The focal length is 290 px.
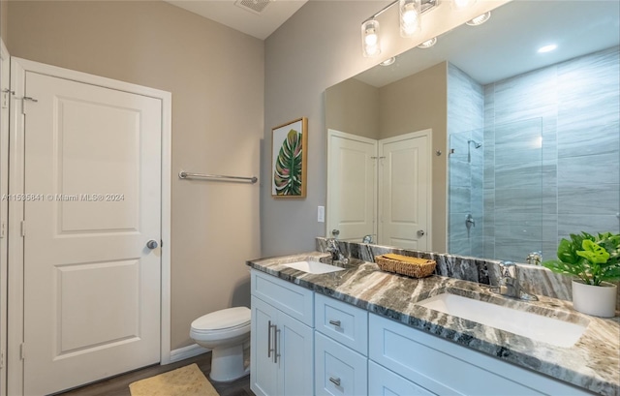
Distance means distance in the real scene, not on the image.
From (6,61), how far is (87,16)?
580 millimetres

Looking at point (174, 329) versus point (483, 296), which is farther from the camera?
point (174, 329)

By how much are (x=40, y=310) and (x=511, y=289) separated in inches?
102

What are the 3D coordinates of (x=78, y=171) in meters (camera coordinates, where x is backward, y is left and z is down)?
(-1.92, 1.54, -0.17)

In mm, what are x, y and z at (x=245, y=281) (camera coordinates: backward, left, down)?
(-2668, 595, 770)

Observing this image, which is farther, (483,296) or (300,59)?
(300,59)

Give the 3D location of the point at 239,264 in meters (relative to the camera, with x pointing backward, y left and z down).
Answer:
(-2.62, 0.64, 0.61)

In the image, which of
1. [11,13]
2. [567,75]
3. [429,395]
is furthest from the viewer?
[11,13]

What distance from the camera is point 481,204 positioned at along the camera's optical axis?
1.29m

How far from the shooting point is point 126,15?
2088mm

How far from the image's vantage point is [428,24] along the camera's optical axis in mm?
1486

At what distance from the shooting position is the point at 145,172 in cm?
216

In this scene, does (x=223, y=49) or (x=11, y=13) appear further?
(x=223, y=49)

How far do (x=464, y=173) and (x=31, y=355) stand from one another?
8.88ft

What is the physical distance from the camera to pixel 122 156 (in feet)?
6.79

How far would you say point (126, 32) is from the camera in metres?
2.09

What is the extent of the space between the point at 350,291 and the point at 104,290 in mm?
1835

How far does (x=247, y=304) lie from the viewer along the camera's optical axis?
2.69 m

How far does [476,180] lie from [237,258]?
6.60 ft

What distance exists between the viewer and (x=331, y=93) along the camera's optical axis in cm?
204

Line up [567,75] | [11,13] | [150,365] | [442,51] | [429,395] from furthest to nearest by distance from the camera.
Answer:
[150,365] > [11,13] > [442,51] > [567,75] > [429,395]

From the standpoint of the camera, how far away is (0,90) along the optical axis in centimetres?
162

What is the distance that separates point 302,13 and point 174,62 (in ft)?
3.57
